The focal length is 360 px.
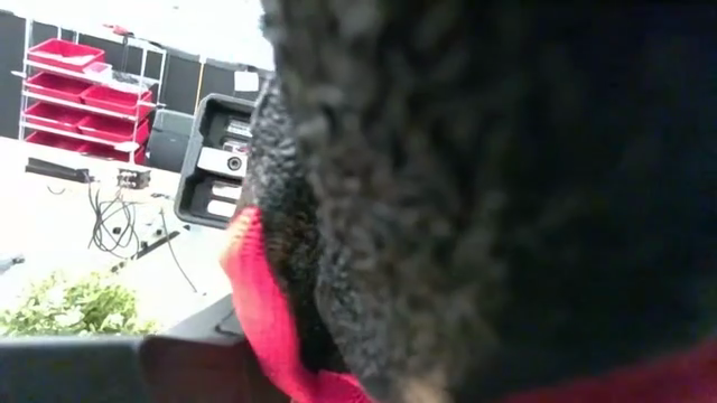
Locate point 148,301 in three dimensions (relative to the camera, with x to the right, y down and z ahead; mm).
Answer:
(-266, 121, 450)

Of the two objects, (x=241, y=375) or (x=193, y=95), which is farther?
(x=193, y=95)

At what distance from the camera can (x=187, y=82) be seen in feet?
14.607

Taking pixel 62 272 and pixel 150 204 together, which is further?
pixel 150 204

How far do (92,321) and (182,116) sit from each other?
3.271 meters

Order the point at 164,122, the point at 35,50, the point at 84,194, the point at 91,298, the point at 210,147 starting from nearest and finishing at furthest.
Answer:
the point at 210,147
the point at 91,298
the point at 84,194
the point at 164,122
the point at 35,50

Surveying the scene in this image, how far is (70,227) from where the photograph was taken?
108.98 inches

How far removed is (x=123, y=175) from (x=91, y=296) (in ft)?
5.503

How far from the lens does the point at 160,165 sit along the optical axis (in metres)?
3.207

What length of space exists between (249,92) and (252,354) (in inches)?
197.01

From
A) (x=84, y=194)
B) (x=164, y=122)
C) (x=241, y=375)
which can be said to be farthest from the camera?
(x=164, y=122)

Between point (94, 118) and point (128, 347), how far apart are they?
5.182 metres

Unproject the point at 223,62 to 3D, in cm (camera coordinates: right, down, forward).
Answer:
(-174.6, -180.6, 456.3)

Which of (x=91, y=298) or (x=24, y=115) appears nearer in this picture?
(x=91, y=298)

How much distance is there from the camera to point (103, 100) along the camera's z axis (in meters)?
4.149

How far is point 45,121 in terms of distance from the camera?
4.025 meters

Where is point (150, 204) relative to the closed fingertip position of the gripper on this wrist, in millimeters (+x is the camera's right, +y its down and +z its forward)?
(-1009, -21, 1598)

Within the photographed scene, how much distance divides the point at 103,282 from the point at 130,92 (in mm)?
4699

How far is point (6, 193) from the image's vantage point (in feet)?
8.897

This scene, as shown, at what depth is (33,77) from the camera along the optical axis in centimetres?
400.5

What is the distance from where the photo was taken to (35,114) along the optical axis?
4019mm

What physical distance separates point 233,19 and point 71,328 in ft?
16.352

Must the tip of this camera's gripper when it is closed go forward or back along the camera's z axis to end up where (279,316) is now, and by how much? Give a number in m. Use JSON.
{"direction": "back", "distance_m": 0.047}

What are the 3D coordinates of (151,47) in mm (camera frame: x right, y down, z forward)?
(-2545, -1909, 4360)

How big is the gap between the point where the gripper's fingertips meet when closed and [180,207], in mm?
101

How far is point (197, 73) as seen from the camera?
4481 millimetres

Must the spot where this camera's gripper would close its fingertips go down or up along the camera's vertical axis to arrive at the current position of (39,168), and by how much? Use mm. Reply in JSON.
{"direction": "up", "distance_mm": 189}
